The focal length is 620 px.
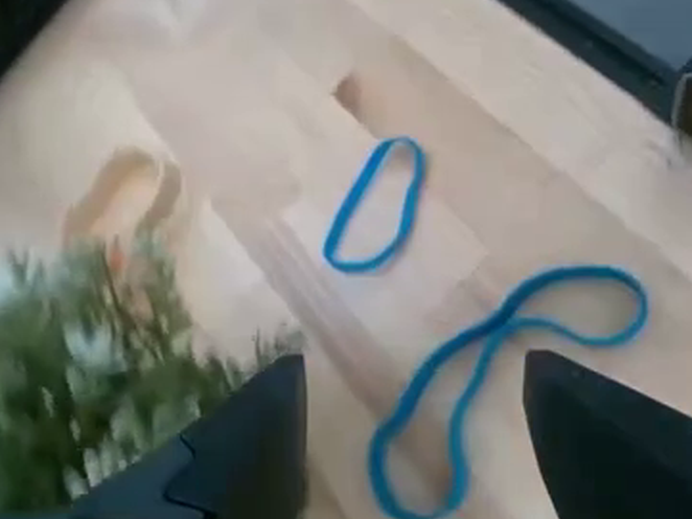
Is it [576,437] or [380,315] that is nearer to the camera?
[576,437]

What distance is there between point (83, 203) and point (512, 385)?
0.953 ft

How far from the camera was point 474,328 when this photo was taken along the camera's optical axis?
278 millimetres

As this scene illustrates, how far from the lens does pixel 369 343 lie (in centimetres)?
30.0

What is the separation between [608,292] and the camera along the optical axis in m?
0.259

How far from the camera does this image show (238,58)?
384mm

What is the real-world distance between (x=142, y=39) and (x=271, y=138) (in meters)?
0.147

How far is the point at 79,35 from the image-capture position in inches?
18.18

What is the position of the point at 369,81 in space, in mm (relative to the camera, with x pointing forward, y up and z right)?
(337, 97, 13)

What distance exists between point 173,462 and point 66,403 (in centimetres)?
14.4

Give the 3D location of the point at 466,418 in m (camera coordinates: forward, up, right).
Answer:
(0.271, -0.070, 0.053)

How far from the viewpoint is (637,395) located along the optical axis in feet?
0.277

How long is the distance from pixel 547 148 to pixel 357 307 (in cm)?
11.7

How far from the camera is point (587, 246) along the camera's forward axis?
0.267 meters

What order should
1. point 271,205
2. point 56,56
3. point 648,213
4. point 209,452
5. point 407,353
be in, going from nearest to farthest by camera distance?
point 209,452, point 648,213, point 407,353, point 271,205, point 56,56

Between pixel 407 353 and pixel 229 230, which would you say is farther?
pixel 229 230

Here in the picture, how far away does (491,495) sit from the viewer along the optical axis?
0.847ft

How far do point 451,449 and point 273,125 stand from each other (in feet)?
0.666

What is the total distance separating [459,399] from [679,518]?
0.215 meters

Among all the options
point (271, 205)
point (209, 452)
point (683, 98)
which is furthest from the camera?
point (271, 205)

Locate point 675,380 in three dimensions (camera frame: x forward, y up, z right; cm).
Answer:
(24.0, -4.7, 12.9)

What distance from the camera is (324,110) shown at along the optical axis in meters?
0.345

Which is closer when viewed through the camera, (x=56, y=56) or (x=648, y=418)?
(x=648, y=418)
